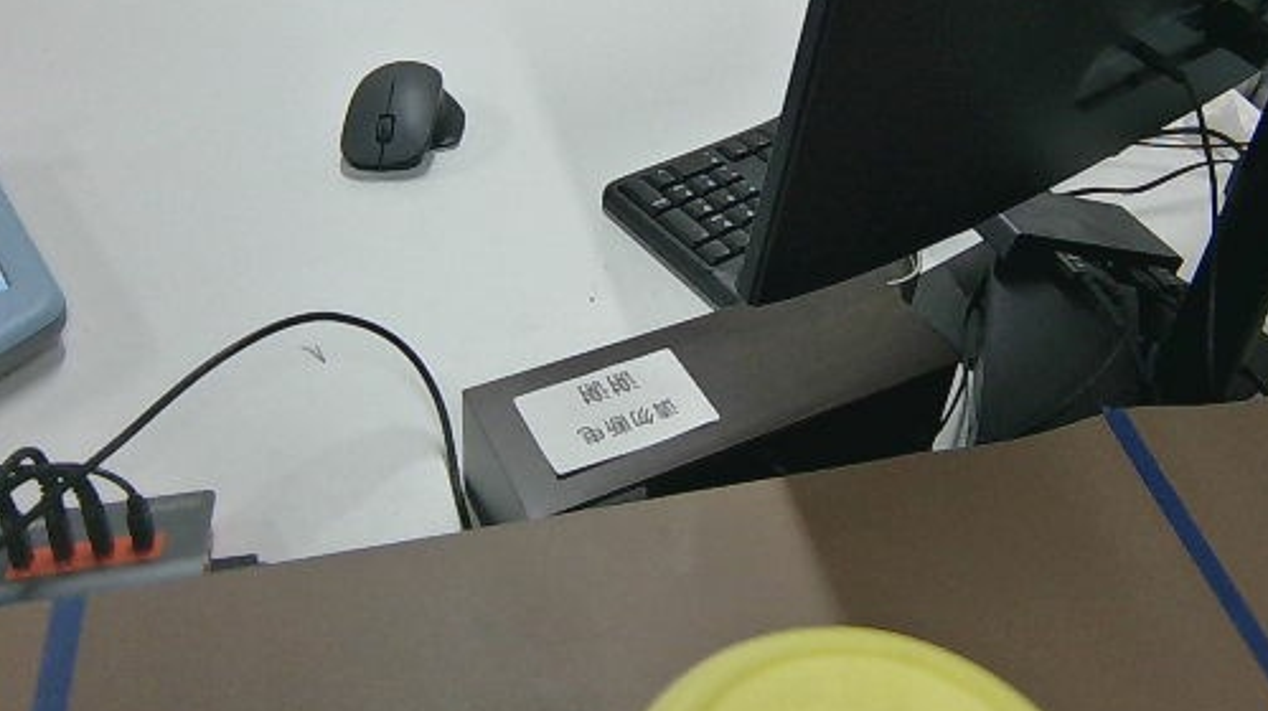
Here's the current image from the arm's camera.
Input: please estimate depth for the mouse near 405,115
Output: Its depth is about 76.1 cm.
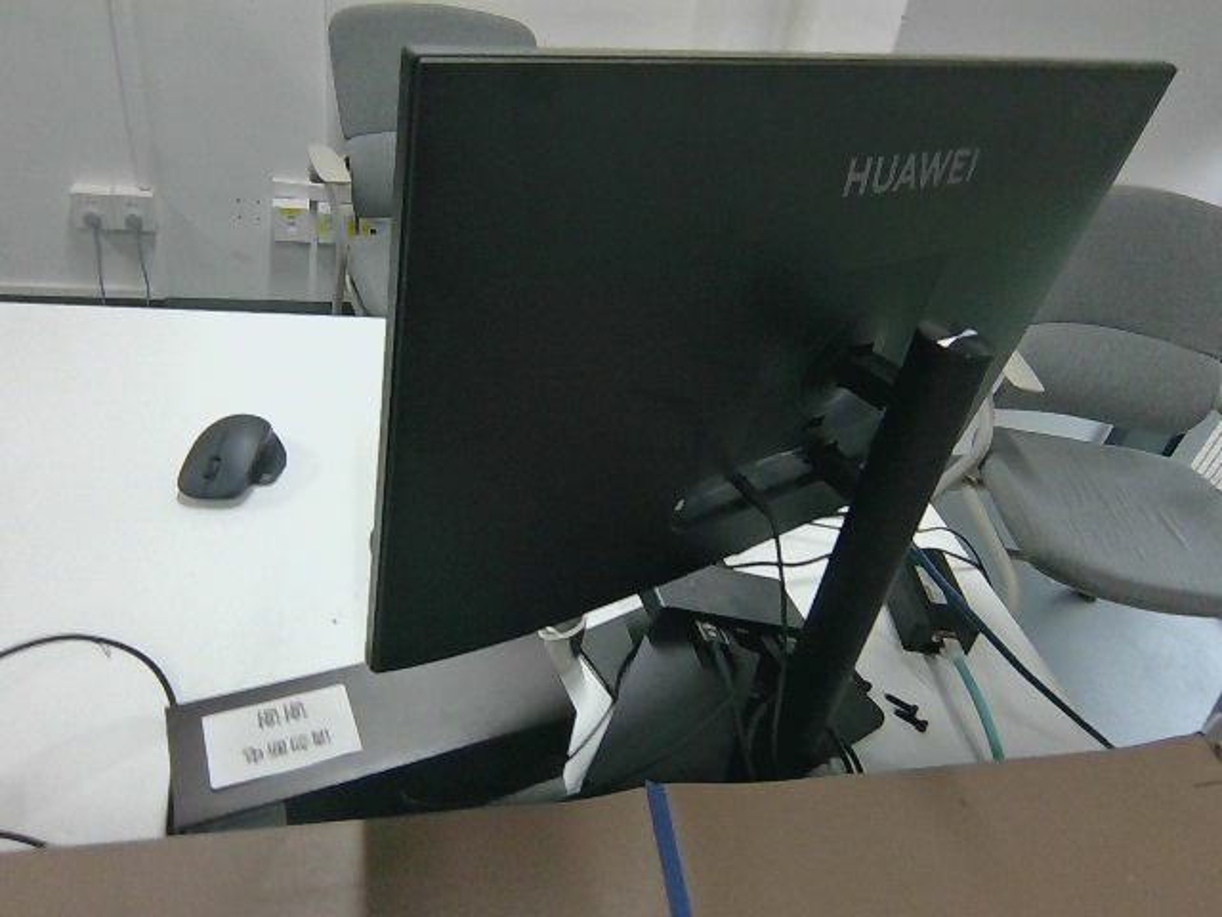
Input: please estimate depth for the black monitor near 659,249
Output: Its depth is about 37.2 cm.
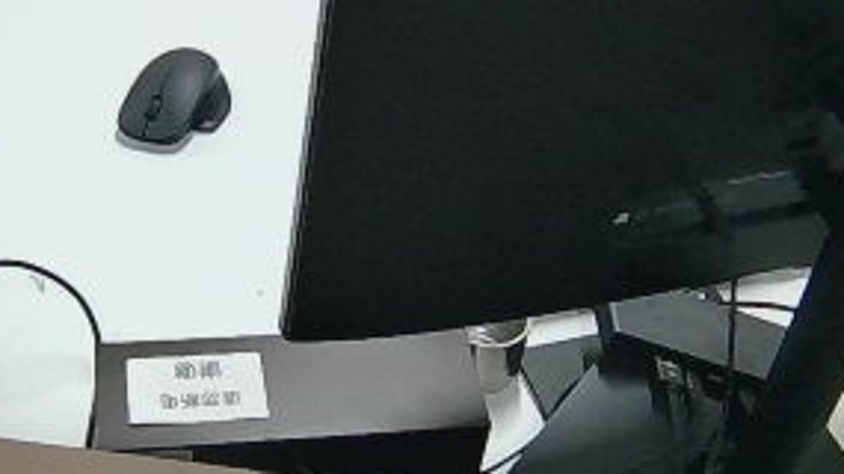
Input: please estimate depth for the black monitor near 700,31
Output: Its depth is about 62.7 cm.
